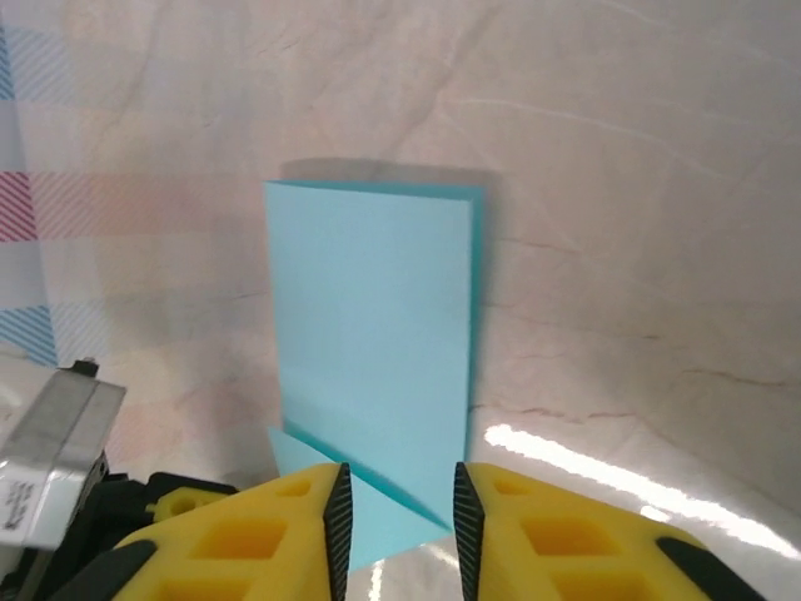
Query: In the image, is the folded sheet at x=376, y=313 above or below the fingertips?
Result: Above.
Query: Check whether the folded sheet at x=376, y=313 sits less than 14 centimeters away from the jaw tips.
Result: Yes.
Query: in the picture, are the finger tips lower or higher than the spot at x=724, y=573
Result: Higher.
